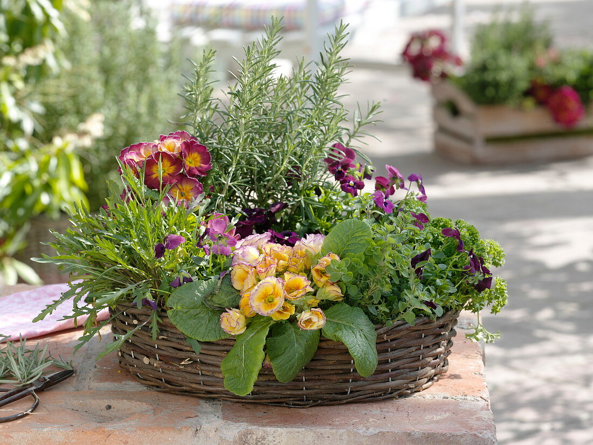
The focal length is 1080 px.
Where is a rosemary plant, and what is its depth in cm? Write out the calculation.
Pixel: (276, 130)
Edge pixels: (261, 208), (279, 21)
Size in the image = √((279 - 261)² + (208 - 21)²) = 188 px
True size ≈ 24.0 cm
Distance from the camera = focal length · true size / size in the image = 1080 · 24.0 / 188 = 137.9 cm
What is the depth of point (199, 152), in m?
1.308
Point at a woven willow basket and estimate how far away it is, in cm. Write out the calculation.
Pixel: (311, 383)
Edge pixels: (119, 362), (446, 367)
Size in the image = √((446 - 119)² + (367 - 362)²) = 327 px
True size ≈ 38.1 cm
Distance from the camera = focal length · true size / size in the image = 1080 · 38.1 / 327 = 125.8 cm
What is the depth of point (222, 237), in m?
1.258
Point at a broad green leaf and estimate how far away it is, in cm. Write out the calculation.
Pixel: (246, 357)
Edge pixels: (232, 391), (262, 317)
Size in the image = √((262 - 232)² + (391 - 317)²) = 80 px
True size ≈ 8.9 cm
Distance from the camera = focal length · true size / size in the image = 1080 · 8.9 / 80 = 120.2 cm
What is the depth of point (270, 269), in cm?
121.3
